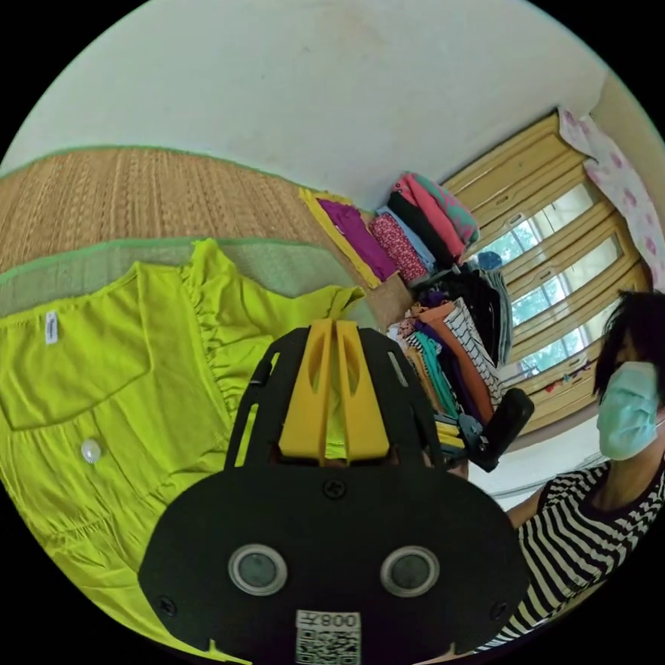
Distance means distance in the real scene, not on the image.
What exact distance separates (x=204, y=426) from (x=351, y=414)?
0.738 feet

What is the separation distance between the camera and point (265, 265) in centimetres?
39.7

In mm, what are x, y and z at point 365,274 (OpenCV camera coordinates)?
(110, -196, 693)

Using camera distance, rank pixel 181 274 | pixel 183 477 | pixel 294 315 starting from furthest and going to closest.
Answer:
pixel 294 315, pixel 181 274, pixel 183 477

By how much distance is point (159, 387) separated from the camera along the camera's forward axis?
190 millimetres

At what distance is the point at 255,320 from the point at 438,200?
97.9cm

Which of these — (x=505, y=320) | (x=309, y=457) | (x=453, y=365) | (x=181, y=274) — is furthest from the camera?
(x=505, y=320)

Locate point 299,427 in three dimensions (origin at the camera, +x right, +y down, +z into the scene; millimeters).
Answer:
(-11, 33, 69)

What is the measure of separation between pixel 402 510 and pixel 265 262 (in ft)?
1.416

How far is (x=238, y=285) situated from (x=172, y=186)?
0.289 m

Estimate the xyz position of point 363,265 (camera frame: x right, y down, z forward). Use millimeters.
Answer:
(106, -228, 693)

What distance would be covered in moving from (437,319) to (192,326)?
1.917ft

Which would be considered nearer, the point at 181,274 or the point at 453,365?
the point at 181,274

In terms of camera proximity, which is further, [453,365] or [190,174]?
[453,365]

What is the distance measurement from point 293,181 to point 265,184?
0.596 feet

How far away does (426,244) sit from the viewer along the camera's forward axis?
0.906m

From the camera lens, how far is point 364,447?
0.207ft

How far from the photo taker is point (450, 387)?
569mm

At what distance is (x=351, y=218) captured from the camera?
79.9 centimetres

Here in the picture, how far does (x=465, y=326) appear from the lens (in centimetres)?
55.7

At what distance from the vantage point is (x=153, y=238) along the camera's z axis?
0.247 m

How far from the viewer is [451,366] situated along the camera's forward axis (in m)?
0.558

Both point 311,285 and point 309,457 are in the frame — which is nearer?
point 309,457
